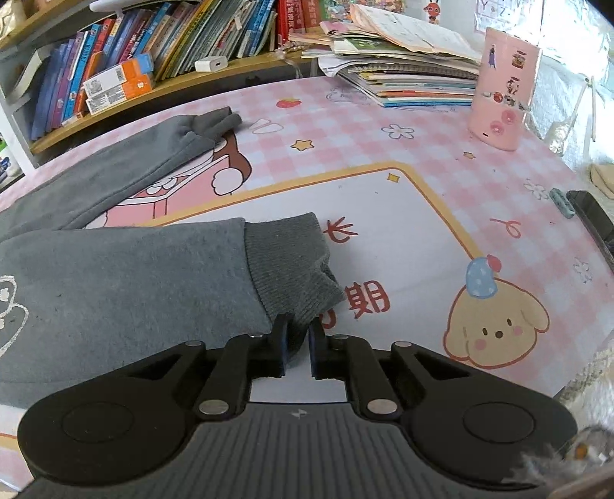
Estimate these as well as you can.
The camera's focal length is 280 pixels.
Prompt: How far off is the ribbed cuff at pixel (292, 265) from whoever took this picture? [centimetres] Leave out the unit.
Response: 16.5

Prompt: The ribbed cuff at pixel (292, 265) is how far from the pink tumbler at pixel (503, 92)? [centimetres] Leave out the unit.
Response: 34.2

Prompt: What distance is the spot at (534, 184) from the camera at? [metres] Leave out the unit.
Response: 0.256

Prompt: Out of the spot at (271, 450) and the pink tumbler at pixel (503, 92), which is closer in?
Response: spot at (271, 450)

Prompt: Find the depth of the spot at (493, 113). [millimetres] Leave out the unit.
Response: 273

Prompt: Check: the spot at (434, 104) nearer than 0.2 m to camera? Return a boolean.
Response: false

